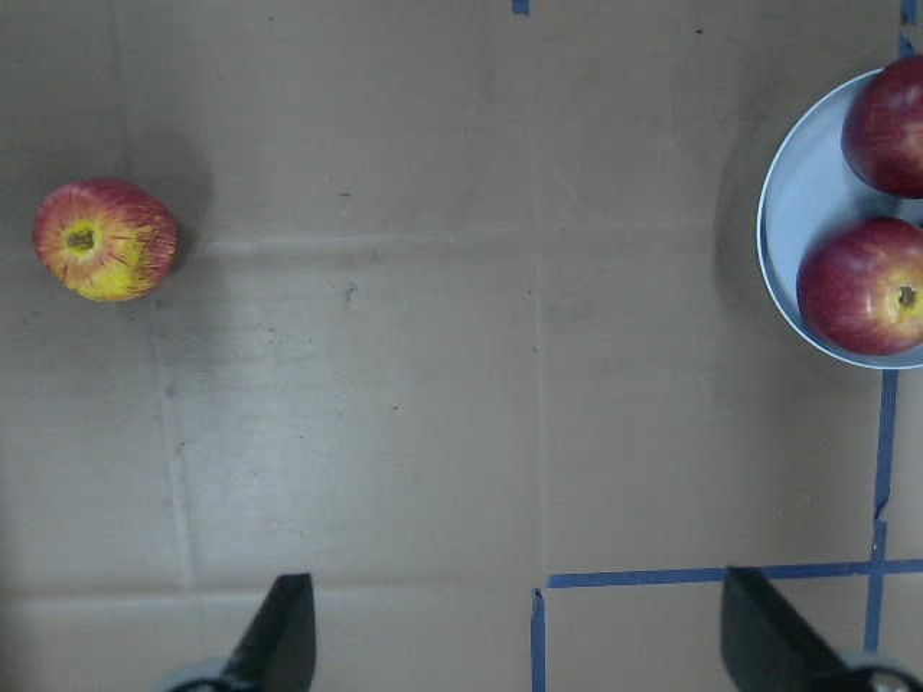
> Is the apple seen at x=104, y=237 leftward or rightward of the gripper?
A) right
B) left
B)
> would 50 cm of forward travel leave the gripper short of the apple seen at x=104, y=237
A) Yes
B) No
B)
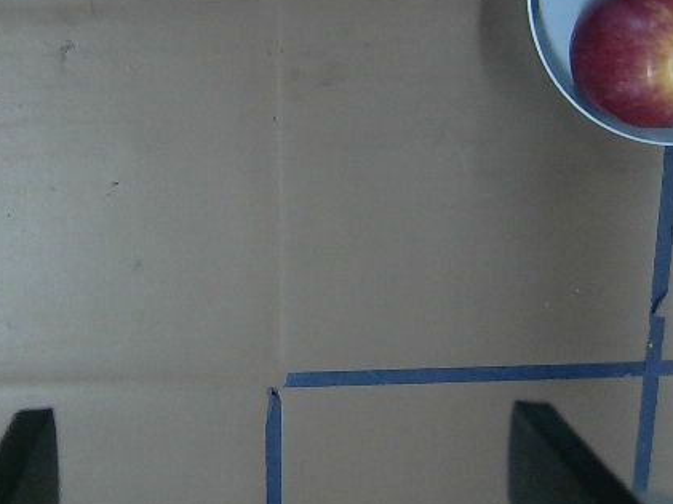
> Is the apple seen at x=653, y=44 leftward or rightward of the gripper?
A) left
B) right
B)
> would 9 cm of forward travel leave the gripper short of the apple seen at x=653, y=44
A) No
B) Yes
B)
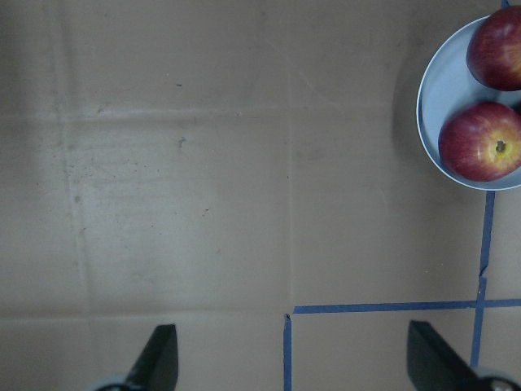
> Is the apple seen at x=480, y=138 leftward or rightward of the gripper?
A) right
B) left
A)
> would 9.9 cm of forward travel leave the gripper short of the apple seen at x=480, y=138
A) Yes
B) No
A)
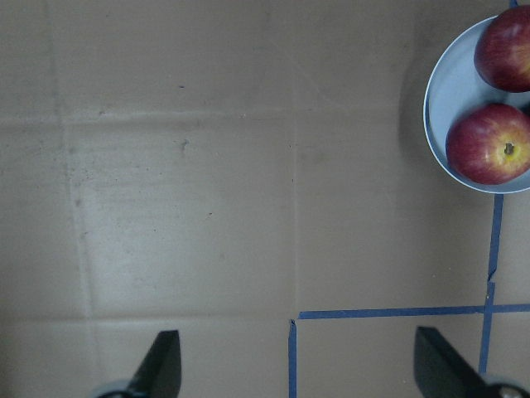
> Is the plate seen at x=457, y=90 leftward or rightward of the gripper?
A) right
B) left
A)
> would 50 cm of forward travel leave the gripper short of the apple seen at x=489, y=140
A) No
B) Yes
A)
